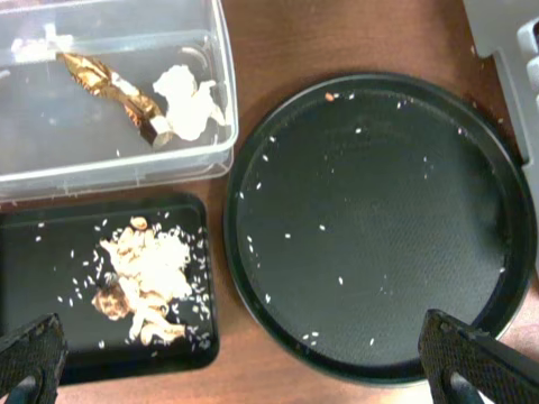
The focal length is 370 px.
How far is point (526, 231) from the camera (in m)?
0.428
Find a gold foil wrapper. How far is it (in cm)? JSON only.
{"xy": [99, 79], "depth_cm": 42.2}
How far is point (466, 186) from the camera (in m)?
0.447
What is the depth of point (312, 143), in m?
0.449
